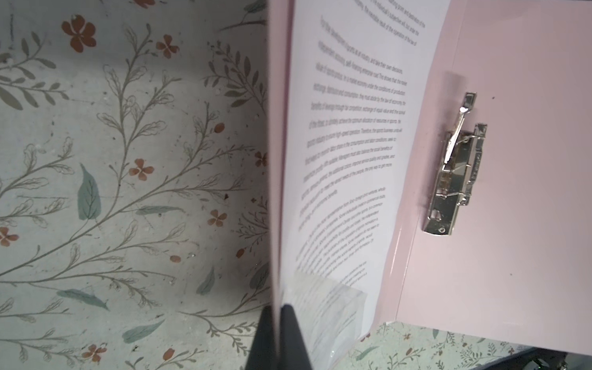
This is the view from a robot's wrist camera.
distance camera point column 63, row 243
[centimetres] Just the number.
16.5

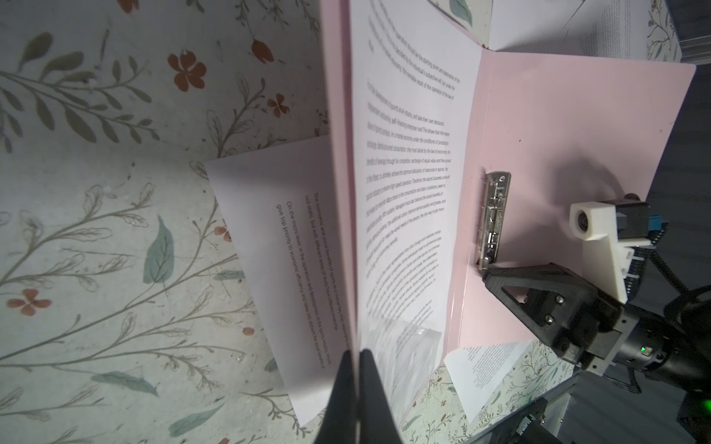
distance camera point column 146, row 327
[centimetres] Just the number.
14.0

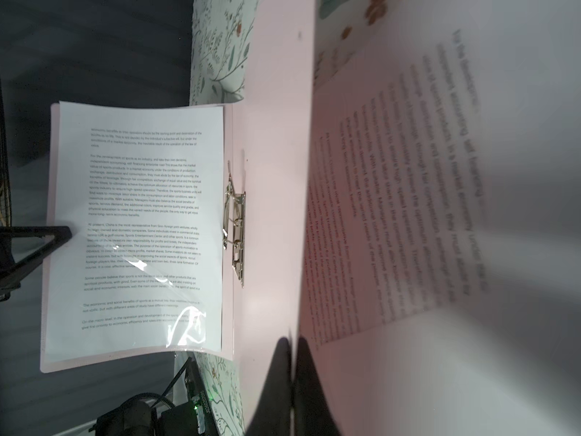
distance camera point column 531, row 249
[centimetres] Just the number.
8.3

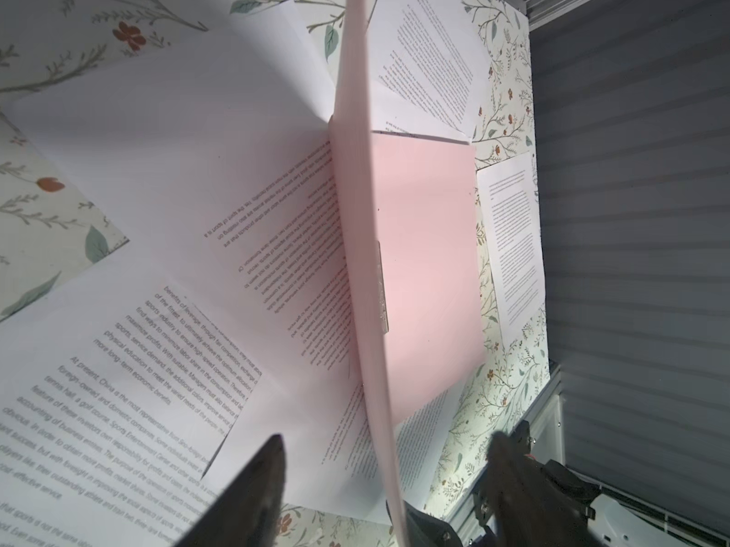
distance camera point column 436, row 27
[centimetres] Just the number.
39.1

